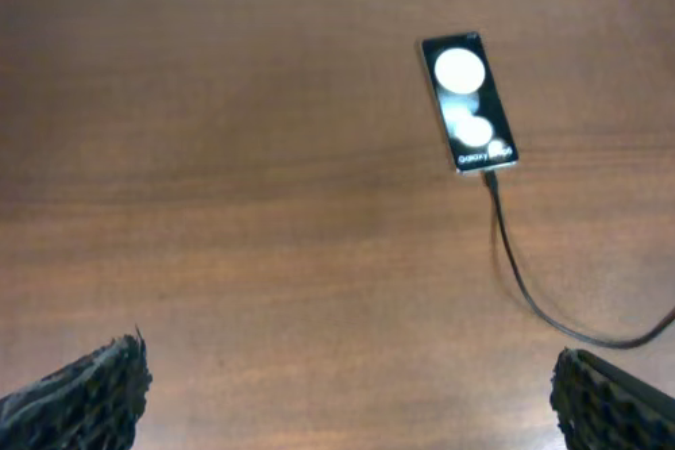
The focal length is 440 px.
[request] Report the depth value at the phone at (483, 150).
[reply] 470 mm
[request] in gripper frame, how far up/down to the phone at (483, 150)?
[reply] down by 73 mm
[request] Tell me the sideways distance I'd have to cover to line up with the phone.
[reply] right by 132 mm
